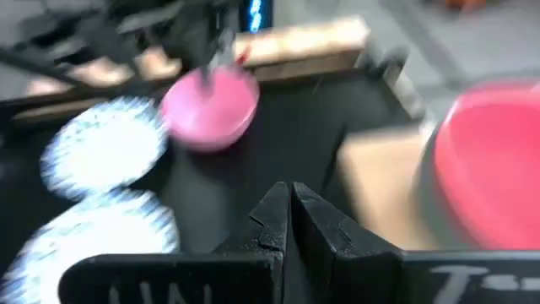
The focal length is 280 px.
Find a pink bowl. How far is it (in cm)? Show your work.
Pixel: (208, 115)
Endpoints: (182, 142), (238, 70)
Span in the image = sqrt((238 - 182)**2 + (142 - 70)**2) = 91 px
True span ~ 15.5 cm
Depth = focal length * true span / span in the image = 280 * 15.5 / 91 = 47.7 cm
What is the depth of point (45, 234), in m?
0.361
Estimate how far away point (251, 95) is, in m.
0.446
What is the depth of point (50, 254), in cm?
35.4
